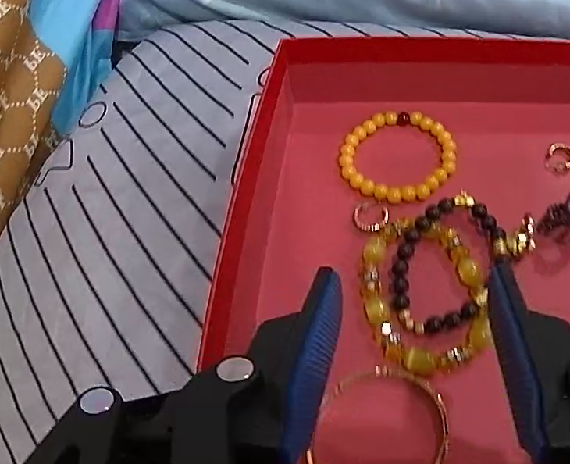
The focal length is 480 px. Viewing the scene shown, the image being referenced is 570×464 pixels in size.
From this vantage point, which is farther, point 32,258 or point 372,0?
point 372,0

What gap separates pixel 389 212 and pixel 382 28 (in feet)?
0.532

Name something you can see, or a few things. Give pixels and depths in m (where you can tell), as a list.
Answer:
- small ring (562, 158)
- gold bangle (379, 438)
- orange bead bracelet (398, 157)
- red tray (289, 114): 0.281 m

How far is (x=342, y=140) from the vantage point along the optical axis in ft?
0.887

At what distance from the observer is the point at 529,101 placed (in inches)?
10.18

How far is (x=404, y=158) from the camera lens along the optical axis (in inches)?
10.03

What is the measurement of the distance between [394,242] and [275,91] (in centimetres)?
10.1

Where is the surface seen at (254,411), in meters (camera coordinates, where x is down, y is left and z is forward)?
(0.031, 0.007, 0.080)

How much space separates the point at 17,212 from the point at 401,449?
0.273m

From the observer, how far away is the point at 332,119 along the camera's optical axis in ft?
0.923

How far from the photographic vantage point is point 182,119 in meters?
0.311

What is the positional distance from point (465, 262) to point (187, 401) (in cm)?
16.4

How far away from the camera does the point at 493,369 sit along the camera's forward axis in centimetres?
18.6

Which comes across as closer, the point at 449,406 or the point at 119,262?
the point at 449,406

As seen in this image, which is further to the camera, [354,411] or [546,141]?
[546,141]

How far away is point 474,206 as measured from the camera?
22.1cm

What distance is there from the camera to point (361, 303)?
0.216 m

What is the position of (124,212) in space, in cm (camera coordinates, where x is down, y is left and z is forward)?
(-0.8, 9.6, 27.5)
